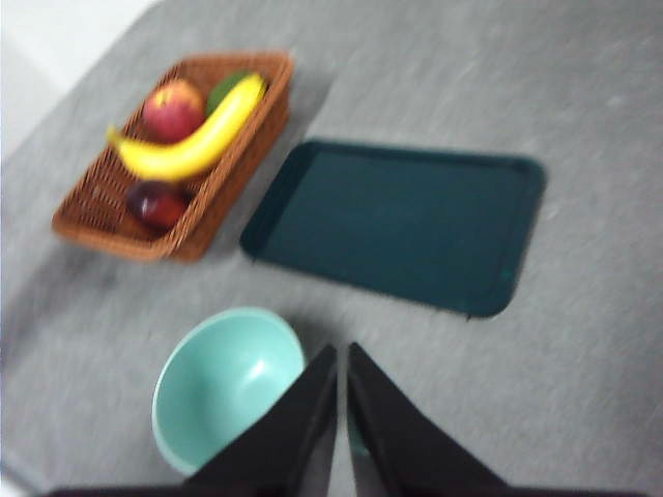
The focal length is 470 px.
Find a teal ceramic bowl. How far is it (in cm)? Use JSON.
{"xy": [231, 368], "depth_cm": 39.6}
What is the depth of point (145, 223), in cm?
49.5
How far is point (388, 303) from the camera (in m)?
0.393
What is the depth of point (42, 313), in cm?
52.7
